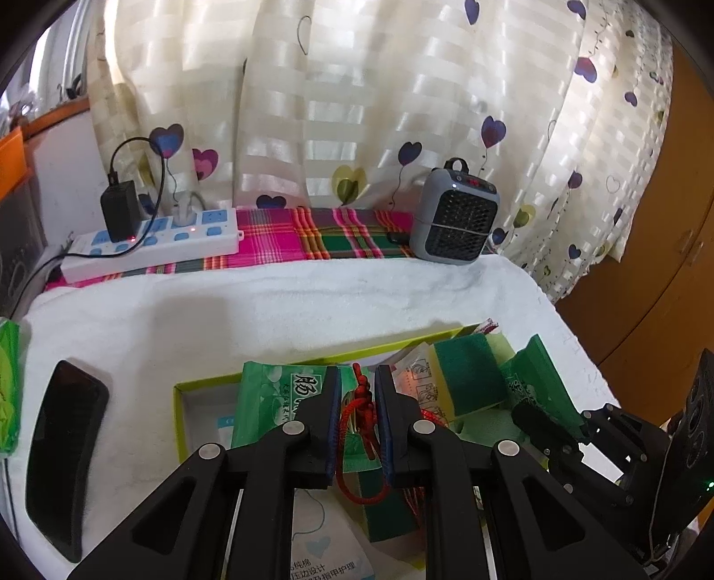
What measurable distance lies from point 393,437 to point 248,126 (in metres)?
0.357

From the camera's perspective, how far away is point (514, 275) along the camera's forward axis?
0.404 m

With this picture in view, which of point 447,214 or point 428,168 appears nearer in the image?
point 447,214

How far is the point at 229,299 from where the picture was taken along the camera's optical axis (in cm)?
24.1

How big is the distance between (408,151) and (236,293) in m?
0.317

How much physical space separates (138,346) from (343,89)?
377mm

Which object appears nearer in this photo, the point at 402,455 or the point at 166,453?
the point at 402,455

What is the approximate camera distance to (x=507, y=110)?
34.9cm

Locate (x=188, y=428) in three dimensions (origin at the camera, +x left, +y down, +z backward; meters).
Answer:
(0.103, 0.077, -0.134)

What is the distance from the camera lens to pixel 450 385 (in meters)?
0.171

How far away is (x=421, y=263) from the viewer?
0.372m

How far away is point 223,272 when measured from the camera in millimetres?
267

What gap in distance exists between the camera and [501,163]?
0.430 metres

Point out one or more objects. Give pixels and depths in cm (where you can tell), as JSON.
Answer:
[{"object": "green-and-yellow sponge", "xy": [464, 379], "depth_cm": 17.1}, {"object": "red tassel", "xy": [359, 397]}, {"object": "green wipes pack", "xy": [268, 402], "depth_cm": 14.2}, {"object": "white power strip", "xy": [152, 246], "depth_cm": 24.7}, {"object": "white towel-covered table", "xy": [268, 312], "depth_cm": 24.2}, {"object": "black phone", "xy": [63, 446]}]

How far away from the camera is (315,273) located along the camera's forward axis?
30.1 cm

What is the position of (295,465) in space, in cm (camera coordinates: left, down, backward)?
(1.7, 4.5, -6.5)

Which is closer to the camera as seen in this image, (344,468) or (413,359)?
(344,468)

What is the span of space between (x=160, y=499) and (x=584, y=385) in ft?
1.432
